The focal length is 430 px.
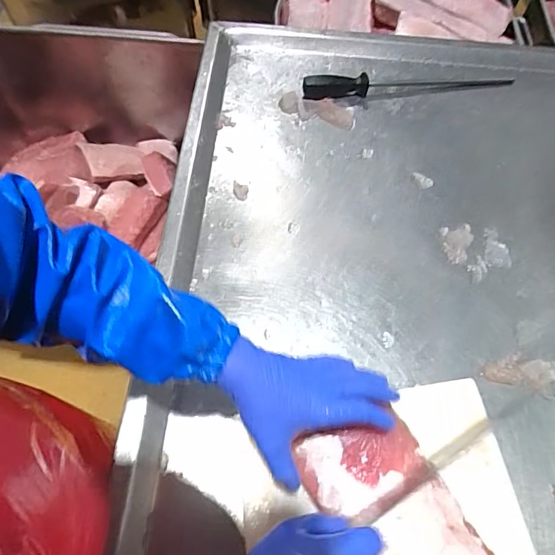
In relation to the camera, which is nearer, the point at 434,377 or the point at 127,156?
the point at 434,377

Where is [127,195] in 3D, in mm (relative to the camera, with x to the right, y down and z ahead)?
(-424, -233, 1213)

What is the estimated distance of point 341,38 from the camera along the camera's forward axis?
825 mm

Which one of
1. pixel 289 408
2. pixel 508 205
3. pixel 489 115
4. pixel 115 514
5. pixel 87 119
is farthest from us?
pixel 87 119

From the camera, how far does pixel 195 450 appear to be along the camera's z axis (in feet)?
1.66

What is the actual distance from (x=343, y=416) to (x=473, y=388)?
8.79 inches

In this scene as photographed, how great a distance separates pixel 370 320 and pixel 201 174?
343 mm

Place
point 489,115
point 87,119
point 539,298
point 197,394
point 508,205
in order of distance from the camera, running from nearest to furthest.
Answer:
point 197,394 < point 539,298 < point 508,205 < point 489,115 < point 87,119

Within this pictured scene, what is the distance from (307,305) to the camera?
60.0cm

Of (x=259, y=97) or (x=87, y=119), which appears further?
(x=87, y=119)

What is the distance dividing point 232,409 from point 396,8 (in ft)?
3.50

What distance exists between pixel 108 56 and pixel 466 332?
42.89 inches

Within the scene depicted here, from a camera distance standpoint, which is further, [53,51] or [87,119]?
[87,119]

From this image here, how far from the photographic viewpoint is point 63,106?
1303mm

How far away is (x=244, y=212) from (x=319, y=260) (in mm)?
140

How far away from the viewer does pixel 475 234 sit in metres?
0.66

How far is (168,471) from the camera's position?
490mm

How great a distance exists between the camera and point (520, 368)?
0.56 m

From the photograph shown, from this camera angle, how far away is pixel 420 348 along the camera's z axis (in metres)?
0.58

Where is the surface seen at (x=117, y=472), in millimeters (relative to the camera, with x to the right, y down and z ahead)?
(-174, 212, 467)

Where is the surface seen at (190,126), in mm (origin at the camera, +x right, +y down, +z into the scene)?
(-146, -255, 725)

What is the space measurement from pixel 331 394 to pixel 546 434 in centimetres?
31.8

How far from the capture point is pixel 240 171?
0.71 meters
